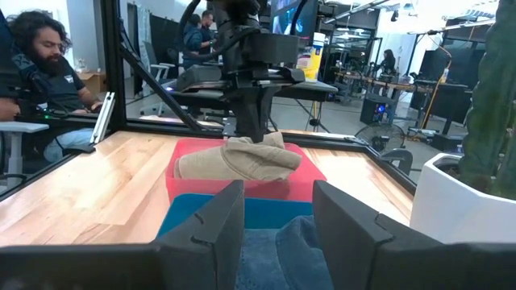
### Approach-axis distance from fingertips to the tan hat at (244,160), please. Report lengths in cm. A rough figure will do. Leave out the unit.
29

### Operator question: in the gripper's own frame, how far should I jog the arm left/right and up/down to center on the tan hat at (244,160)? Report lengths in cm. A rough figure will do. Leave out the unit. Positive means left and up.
+3, -11

